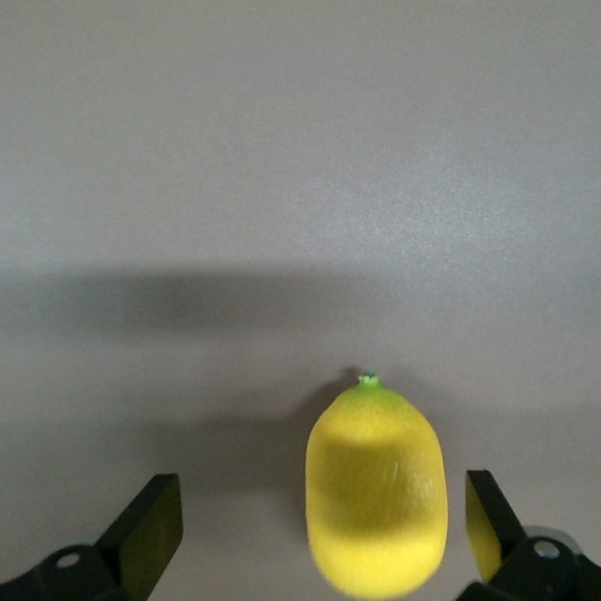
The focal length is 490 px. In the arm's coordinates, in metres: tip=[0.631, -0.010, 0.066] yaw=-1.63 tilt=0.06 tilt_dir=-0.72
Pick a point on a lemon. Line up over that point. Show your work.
Lemon: pixel (376, 493)
Spot straight below the gripper: (325, 449)
Error right in the image: about 0.019 m
Error up in the image: about -0.013 m
Image right, in the arm's axes = (cos(yaw), sin(yaw)) = (cos(-1.63), sin(-1.63)) = (-0.059, -0.998)
Image up, in the arm's axes = (-sin(yaw), cos(yaw)) = (0.998, -0.059)
Move = error right * image right + error up * image up = 0.019 * (-0.059, -0.998) + (-0.013) * (0.998, -0.059) = (-0.014, -0.018) m
New position = tip + move = (0.631, -0.010) + (-0.014, -0.018) = (0.617, -0.028) m
Length of the move = sqrt((-0.014)^2 + (-0.018)^2) = 0.023 m
Already lined up (within 0.02 m)? 0.023 >= 0.02, so no
